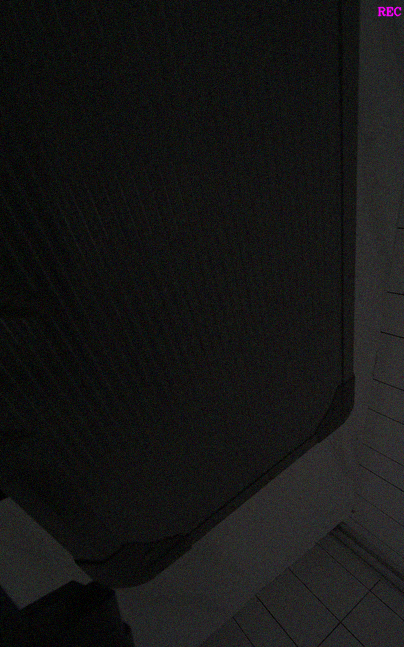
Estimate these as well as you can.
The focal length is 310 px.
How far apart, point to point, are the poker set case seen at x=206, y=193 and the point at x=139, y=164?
1 inch.
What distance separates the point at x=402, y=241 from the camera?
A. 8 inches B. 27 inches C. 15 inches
C
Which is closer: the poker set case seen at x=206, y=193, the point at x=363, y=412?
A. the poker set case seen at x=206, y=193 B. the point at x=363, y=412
A
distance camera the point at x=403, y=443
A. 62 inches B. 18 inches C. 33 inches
B
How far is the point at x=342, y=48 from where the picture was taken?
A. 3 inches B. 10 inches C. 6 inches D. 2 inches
C
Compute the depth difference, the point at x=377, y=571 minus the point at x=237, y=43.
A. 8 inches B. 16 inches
B
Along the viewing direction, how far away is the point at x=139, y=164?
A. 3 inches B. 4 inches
B
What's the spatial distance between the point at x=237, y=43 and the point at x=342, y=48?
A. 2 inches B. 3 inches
A
